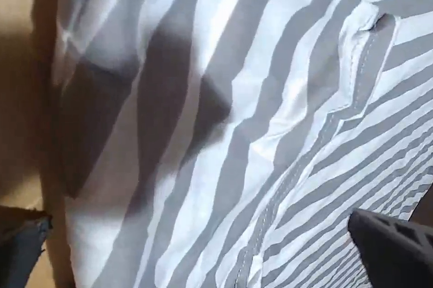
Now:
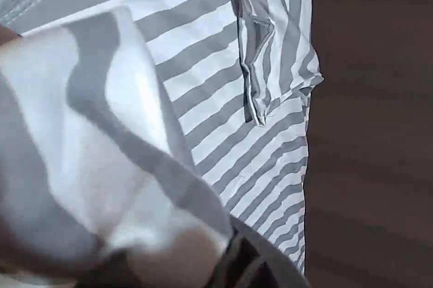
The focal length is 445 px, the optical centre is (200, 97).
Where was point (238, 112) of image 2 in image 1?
out of view
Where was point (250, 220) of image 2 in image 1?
[410, 177]
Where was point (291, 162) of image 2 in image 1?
out of view
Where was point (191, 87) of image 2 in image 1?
out of view
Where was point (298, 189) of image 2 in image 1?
out of view
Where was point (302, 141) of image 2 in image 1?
out of view
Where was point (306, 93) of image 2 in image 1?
out of view
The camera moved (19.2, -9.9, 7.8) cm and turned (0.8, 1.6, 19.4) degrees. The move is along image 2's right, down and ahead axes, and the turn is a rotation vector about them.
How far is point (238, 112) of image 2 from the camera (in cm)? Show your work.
In image 1: out of view, so can't triangulate
Estimated depth ≈ 35.0 cm
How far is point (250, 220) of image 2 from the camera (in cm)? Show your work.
In image 1: (410, 177)
Lens distortion: too large to triangulate
Estimated depth ≈ 41.4 cm
